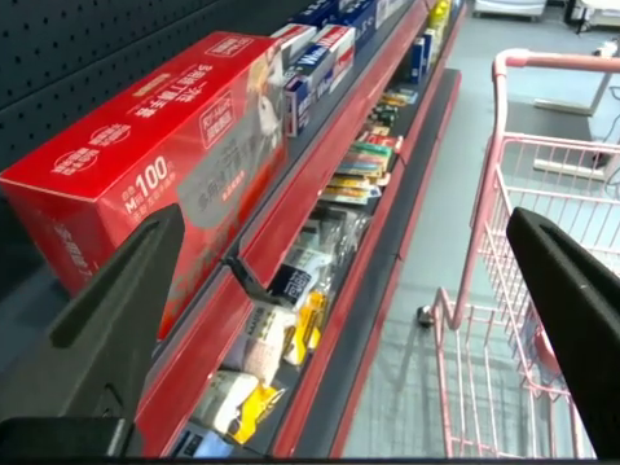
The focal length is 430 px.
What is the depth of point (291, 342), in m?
0.708
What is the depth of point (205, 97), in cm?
27.3
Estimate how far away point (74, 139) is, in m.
0.241
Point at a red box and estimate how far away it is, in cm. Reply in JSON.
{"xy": [180, 143], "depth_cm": 25.3}
